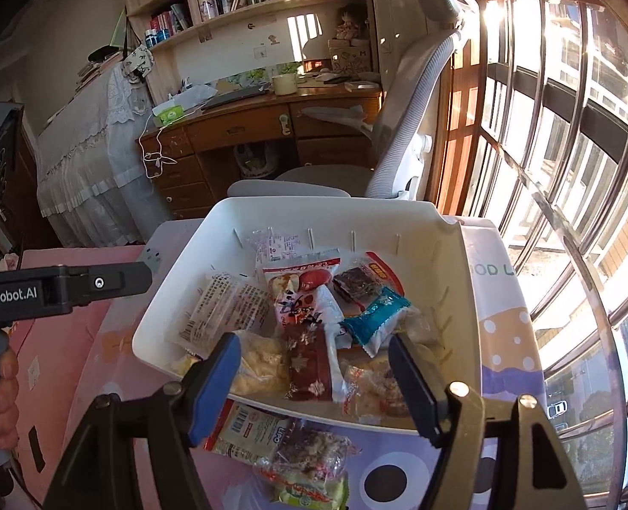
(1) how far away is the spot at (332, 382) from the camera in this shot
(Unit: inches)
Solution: 8.2 inches.
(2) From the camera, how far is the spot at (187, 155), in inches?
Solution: 42.7 inches.
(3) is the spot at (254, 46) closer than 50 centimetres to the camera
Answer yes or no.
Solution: No.
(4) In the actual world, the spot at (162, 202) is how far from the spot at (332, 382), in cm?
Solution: 157.5 centimetres.
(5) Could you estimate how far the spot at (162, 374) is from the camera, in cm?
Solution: 27.3 centimetres.
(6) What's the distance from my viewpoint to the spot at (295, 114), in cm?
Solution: 90.0 centimetres.
